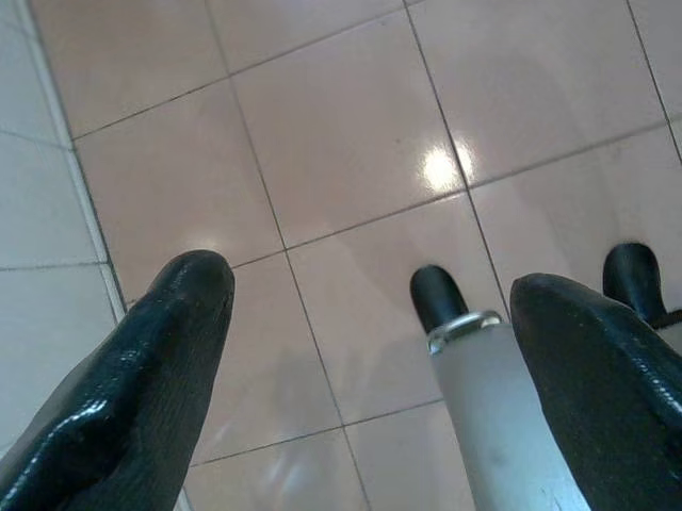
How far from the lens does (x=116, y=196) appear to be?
729 millimetres

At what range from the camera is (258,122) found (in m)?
0.687

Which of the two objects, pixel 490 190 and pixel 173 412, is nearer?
pixel 173 412

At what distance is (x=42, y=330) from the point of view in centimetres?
56.4

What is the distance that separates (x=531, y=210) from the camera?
623 mm

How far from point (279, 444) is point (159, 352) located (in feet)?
2.320

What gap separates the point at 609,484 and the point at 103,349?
0.266 feet

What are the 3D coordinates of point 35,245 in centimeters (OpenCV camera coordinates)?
(-42.9, -1.1, 60.2)

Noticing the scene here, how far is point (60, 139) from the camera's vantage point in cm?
72.0

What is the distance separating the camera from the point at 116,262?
0.733 meters

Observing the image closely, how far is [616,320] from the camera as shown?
7.0cm

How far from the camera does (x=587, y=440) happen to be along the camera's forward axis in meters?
0.074

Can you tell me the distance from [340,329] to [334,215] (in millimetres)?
177

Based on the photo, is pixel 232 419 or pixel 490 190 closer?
pixel 490 190

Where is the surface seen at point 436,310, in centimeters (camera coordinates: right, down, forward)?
(13.4, 8.3, 63.5)

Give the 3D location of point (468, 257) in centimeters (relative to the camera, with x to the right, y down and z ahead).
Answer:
(18.2, 0.5, 63.8)

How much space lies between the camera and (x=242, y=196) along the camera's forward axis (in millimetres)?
694

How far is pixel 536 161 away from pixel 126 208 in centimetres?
65.3

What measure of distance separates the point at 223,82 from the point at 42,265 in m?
0.381

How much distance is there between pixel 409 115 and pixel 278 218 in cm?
25.4

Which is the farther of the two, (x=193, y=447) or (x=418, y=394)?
(x=418, y=394)
